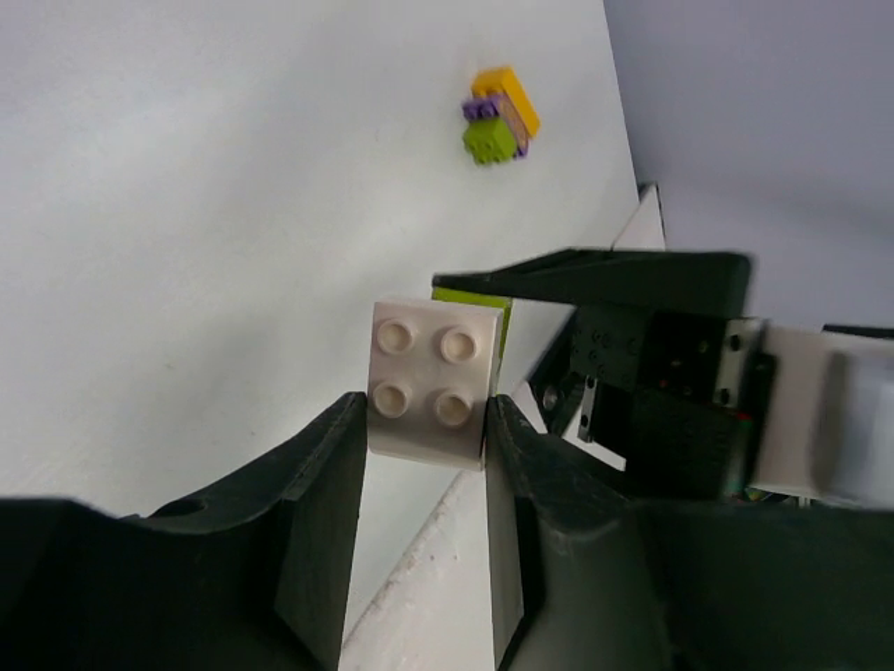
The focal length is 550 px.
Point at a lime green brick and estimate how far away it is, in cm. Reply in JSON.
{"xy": [489, 139], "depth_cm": 43.3}
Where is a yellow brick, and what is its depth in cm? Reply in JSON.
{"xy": [497, 80], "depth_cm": 43.4}
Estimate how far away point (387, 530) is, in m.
0.443
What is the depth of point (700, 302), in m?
0.186
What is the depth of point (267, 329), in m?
0.334
